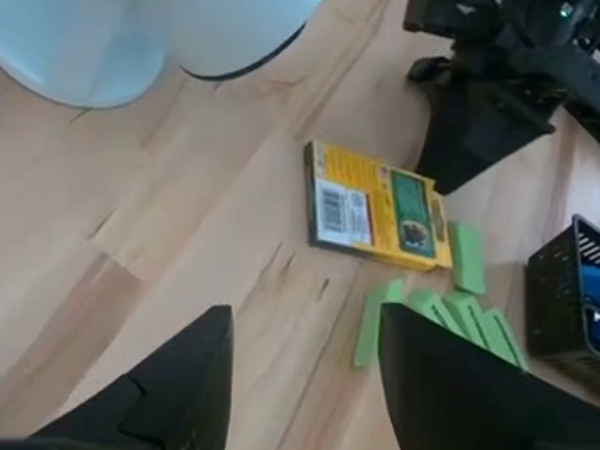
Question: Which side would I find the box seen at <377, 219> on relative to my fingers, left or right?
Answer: right

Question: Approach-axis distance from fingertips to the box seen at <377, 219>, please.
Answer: ~24.6cm

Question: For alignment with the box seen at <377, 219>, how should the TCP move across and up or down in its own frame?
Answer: right by 6.5cm, down by 6.1cm

